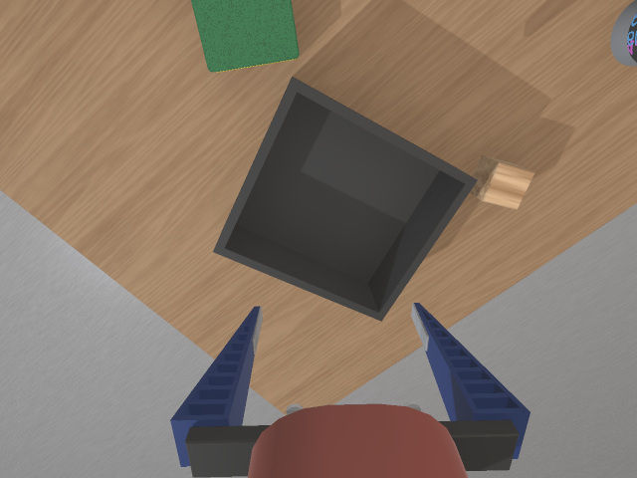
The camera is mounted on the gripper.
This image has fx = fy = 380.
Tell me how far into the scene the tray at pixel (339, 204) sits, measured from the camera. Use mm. 306 mm.
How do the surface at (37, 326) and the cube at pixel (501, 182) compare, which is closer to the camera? The cube at pixel (501, 182).
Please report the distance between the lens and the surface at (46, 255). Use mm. 969 mm.
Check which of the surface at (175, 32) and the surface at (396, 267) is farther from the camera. The surface at (396, 267).
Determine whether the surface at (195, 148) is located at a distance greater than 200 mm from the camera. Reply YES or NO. YES.
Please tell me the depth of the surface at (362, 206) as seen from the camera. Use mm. 307 mm.
